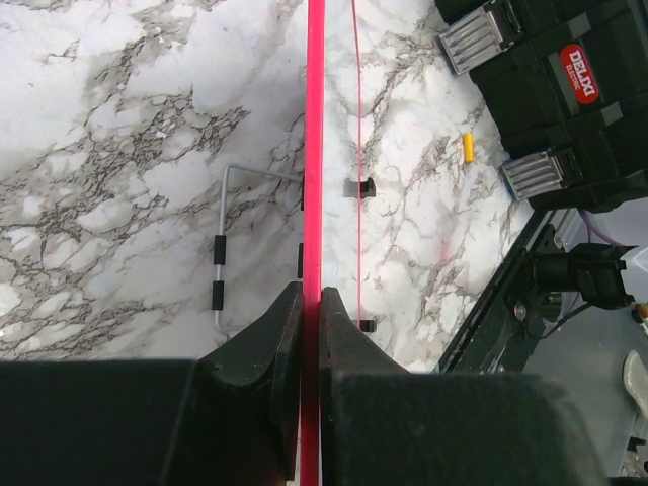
The distance between the lens and the spot at pixel (362,98) is 0.477 meters.
The distance between the lens and the spot at pixel (413,315) is 0.492 meters.
The distance between the lens and the spot at pixel (548,434) is 0.032 meters.
The distance between the lens and the spot at pixel (77,282) is 0.296 meters.
The distance between the lens and the spot at pixel (189,150) is 0.353 meters.
The distance between the lens and the spot at pixel (280,272) is 0.394 meters.
Along the camera's viewing axis, the spot at pixel (621,261) is 0.516 meters out.
